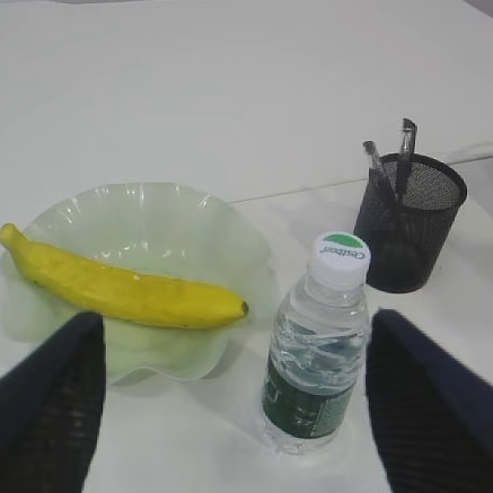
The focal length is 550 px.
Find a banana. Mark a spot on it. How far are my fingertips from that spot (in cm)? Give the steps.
Where the fingertips would meet: at (237, 350), depth ≈ 12.0 cm
Banana: at (124, 288), depth ≈ 45.9 cm
Forward = object depth - fingertip depth = 45.9 - 12.0 = 33.9 cm
Right of the fingertips ≈ -8.7 cm
Down from the fingertips ≈ 3.8 cm
Distance = sqrt(forward^2 + right^2 + down^2) = sqrt(33.9^2 + (-8.7)^2 + 3.8^2) = 35.2 cm
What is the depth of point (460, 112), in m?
0.802
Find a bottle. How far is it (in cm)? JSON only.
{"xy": [319, 346], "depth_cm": 32.4}
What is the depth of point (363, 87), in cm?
84.1
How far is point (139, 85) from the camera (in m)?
0.800
